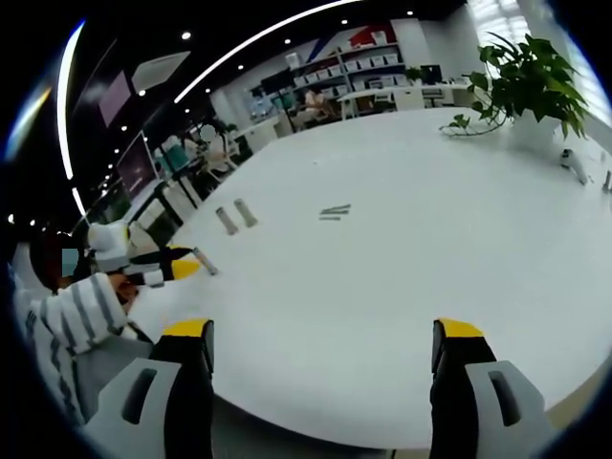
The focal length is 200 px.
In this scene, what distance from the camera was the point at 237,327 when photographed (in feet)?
0.78

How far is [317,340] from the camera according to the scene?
195mm

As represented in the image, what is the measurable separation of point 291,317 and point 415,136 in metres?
0.60

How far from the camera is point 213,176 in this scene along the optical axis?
2.26m

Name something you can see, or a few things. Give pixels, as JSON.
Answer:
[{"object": "striped sleeve", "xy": [68, 321]}]

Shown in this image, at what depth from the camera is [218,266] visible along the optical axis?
1.171ft

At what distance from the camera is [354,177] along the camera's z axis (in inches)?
17.15

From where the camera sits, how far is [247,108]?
4720 mm

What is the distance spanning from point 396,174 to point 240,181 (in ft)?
1.88

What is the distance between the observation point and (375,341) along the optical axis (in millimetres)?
174

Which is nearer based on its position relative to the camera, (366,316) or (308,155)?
(366,316)

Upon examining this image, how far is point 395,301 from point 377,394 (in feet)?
0.33

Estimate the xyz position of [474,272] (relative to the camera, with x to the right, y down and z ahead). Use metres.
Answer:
(0.184, 0.044, 0.180)

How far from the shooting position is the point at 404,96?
6.840ft

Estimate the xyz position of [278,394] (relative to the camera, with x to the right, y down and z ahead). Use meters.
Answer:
(-0.038, 0.164, 0.157)

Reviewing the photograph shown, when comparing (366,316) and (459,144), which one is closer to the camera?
(366,316)

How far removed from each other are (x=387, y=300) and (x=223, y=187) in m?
0.76

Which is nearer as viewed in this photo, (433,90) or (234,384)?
(234,384)
